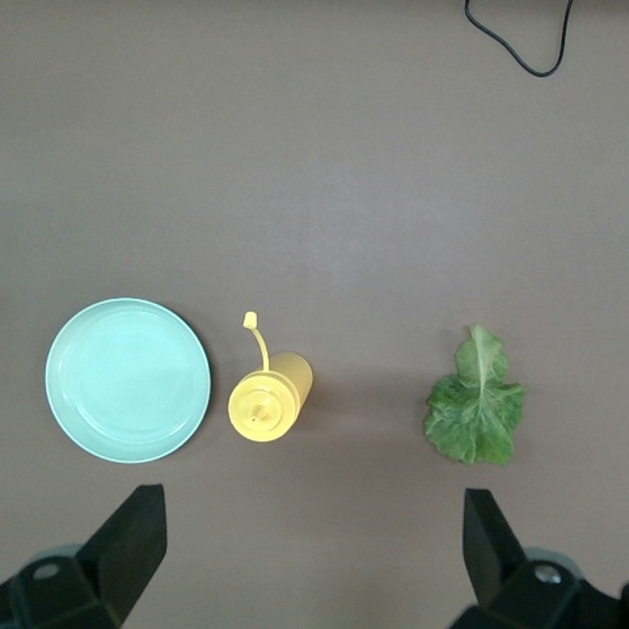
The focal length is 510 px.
- Does aligning the hand with the yellow squeeze bottle involve moving right?
- no
